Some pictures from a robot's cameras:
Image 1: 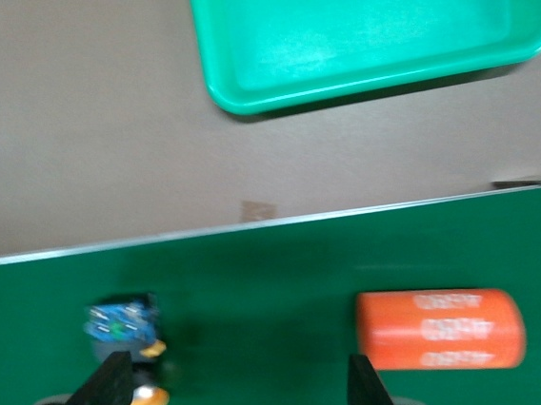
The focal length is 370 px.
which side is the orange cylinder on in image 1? right
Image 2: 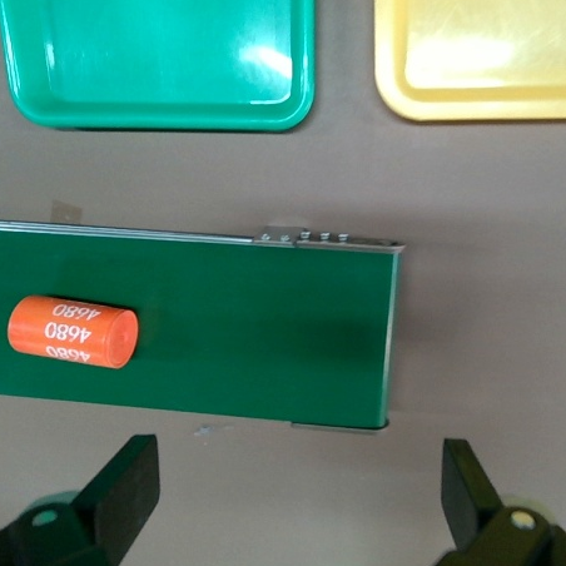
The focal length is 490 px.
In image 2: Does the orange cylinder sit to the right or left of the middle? left
